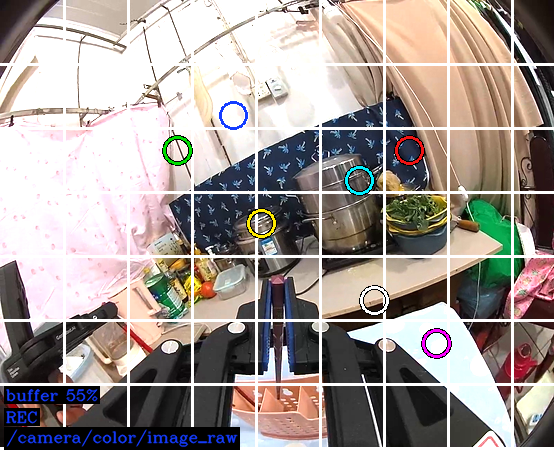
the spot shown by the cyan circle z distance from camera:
648 mm
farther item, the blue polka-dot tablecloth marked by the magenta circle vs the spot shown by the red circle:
The spot shown by the red circle
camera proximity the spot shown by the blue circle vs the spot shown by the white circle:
The spot shown by the white circle
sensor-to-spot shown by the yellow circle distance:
859 mm
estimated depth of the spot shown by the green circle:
1196 mm
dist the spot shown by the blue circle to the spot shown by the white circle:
1140 mm
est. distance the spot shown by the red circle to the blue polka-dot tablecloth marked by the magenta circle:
806 mm
